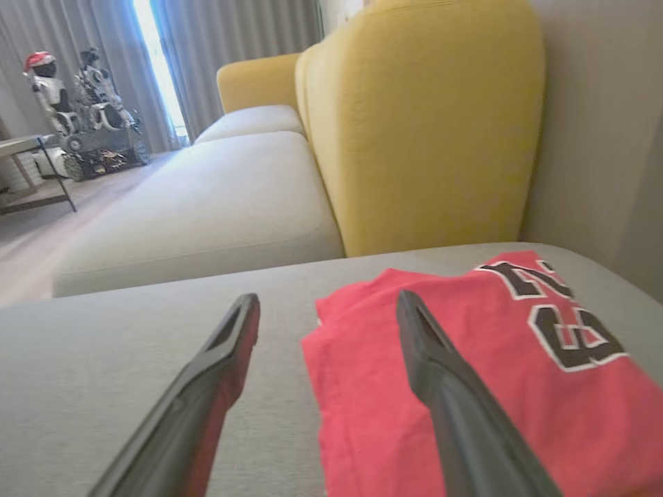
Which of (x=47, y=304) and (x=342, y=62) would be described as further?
(x=342, y=62)

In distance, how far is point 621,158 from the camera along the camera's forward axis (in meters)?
0.418

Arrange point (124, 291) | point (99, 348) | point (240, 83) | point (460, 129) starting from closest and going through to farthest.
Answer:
point (99, 348), point (124, 291), point (460, 129), point (240, 83)

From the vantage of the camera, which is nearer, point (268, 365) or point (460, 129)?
point (268, 365)

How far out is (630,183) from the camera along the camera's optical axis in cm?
41.2

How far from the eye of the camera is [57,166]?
2981 millimetres

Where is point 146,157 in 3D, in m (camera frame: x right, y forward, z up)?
(-1.729, 3.177, 0.845)

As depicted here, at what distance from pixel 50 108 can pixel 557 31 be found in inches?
152.36

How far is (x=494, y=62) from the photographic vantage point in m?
0.477

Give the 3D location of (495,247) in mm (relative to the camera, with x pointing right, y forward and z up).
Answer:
(228, 481, 1)

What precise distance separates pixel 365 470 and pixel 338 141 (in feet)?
1.597

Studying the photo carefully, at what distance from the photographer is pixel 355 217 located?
0.590 metres

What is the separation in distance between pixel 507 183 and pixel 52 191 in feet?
11.044

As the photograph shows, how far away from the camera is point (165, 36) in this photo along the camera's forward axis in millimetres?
3184

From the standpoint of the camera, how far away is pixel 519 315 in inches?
8.14

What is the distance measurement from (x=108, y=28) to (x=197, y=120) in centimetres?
104.3

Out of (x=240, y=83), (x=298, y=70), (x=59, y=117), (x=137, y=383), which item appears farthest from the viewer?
(x=59, y=117)

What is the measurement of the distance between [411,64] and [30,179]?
348.7 centimetres

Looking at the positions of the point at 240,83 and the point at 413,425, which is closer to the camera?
the point at 413,425

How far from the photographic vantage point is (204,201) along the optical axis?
0.768 meters

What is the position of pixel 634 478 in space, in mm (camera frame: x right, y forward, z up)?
(152, 157, -115)

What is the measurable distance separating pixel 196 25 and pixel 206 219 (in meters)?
3.336

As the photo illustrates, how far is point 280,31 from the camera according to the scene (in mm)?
3290
